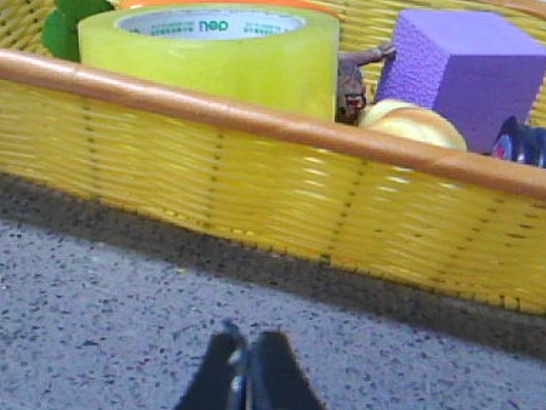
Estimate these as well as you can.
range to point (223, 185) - 23.7 centimetres
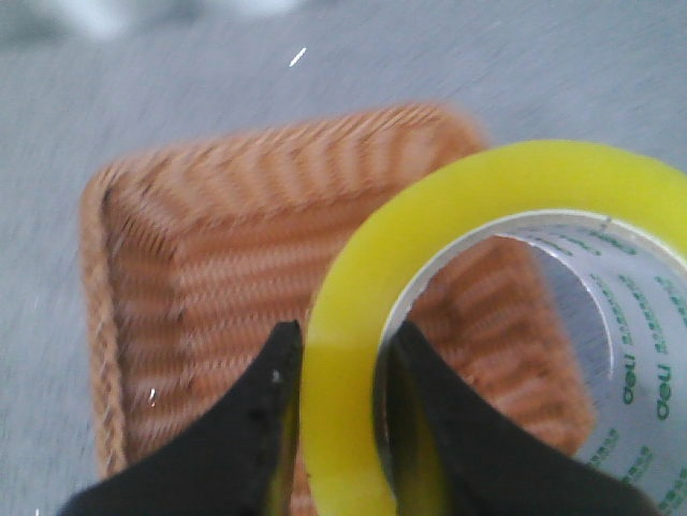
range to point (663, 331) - 12.7 centimetres
